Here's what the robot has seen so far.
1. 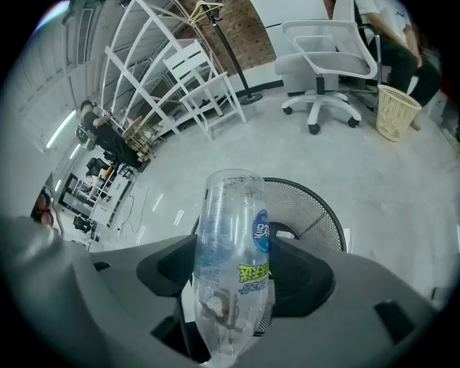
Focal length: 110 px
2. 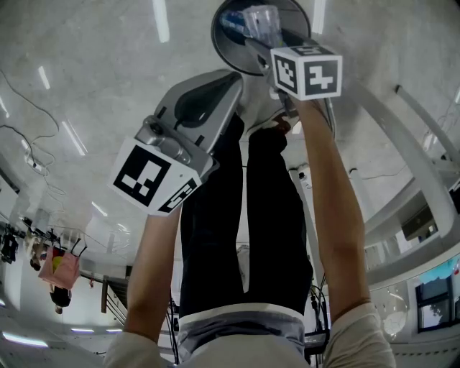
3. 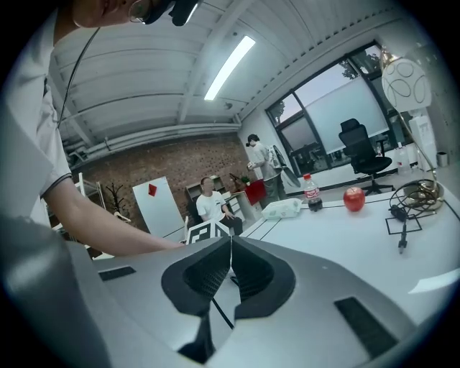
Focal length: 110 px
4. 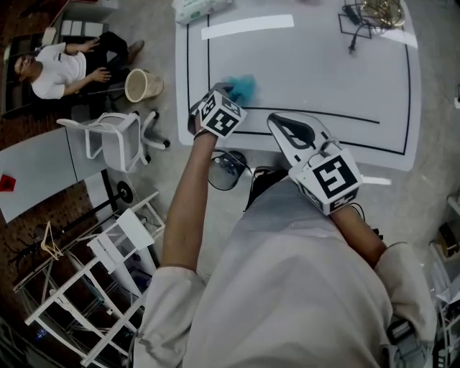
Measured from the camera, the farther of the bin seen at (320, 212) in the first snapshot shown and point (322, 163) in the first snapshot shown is point (322, 163) in the first snapshot shown.
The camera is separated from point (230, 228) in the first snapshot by 8 centimeters.
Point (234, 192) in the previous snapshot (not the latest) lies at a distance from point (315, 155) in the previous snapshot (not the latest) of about 228 centimeters.
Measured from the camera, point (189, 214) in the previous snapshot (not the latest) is 218 centimeters away.
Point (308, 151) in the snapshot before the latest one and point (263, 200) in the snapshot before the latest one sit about 170 centimeters from each other.
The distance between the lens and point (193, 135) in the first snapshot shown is 126 centimeters.
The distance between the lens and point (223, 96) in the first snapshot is 122 centimeters.
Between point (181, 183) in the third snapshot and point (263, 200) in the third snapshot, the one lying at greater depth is point (263, 200) in the third snapshot.
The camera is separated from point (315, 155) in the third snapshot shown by 223 centimeters.
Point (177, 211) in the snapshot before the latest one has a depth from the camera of 153 centimeters.
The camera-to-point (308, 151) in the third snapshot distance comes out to 233 centimeters.
